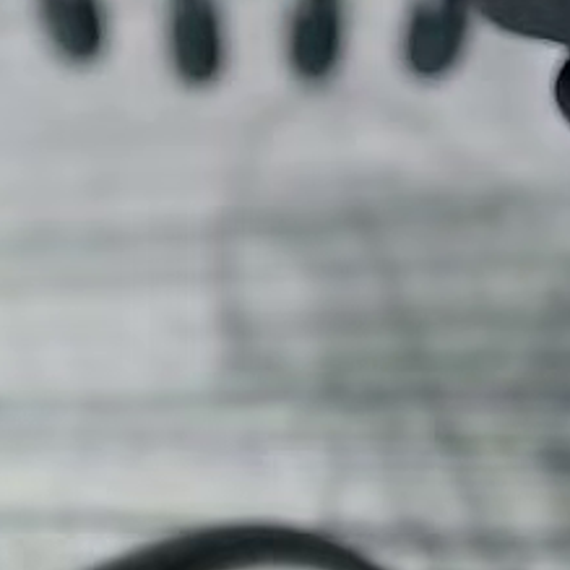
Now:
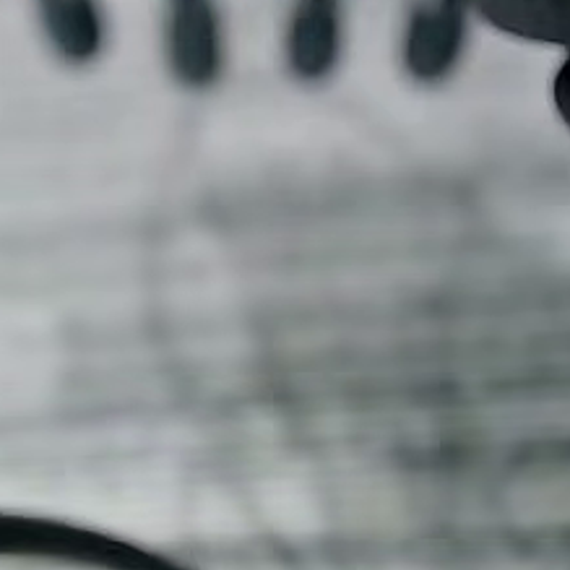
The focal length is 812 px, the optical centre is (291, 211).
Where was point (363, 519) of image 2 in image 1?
[508, 512]
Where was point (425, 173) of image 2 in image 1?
out of view
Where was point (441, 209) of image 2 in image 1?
out of view
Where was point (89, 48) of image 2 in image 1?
on the gripper
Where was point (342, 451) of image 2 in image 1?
[488, 446]
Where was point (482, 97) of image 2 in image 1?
out of view
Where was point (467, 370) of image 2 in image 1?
out of view
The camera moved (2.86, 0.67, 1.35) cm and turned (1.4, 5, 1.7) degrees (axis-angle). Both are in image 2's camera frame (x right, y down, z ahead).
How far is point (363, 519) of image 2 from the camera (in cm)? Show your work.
In image 1: (508, 512)
Lens distortion: small
Without the rotation = (508, 512) rotated by (-1.4, -5, -1.7) degrees = (444, 523)
Disparity in x = 444 - 363 = 81 px
Pixels from centre = 444 - 291 = 153 px
Depth = (focal length * move right - pixels from centre * move ahead) / disparity = (812 * 2.86 - 153 * 1.35) / 81 = (2322.32 - 206.55) / 81 = 2115.77 / 81 = 26.1 cm
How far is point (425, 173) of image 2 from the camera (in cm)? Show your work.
In image 1: out of view, so can't triangulate
Depth by eye ≈ 28.8 cm
